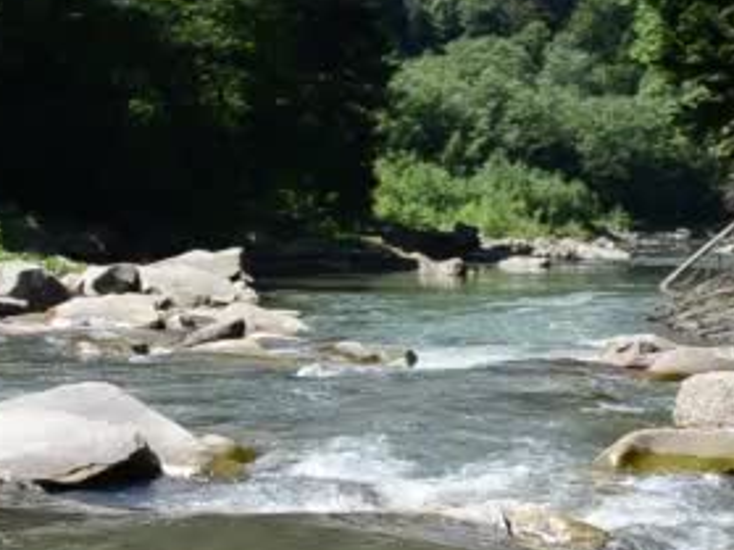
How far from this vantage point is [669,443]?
457 inches

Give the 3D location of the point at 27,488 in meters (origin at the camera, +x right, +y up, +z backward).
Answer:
(-2.34, -1.47, -10.41)

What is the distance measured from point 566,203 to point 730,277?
56170 mm

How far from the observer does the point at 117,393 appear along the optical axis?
40.4 ft

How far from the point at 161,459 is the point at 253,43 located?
3801 cm

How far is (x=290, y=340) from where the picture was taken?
20207mm

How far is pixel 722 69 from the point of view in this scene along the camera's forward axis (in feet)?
95.4

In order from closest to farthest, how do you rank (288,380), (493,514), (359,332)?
(493,514)
(288,380)
(359,332)

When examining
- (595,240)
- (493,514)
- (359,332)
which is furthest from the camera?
(595,240)

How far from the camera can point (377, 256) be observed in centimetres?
4877

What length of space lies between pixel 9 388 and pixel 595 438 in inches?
251

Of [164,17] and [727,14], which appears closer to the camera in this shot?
[727,14]

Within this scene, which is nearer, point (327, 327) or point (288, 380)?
point (288, 380)

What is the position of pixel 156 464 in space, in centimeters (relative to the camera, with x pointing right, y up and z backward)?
(-154, -139, -1111)

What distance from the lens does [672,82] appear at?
106 feet

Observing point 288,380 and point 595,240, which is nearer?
point 288,380

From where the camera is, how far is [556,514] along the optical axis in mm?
9372

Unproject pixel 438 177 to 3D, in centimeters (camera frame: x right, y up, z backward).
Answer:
(351, 482, -7637)

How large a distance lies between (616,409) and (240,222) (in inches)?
1366

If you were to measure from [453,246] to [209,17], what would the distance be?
13.4 meters

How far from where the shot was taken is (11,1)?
39866mm

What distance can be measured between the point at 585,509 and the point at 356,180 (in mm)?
46704

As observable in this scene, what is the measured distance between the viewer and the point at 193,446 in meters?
11.6
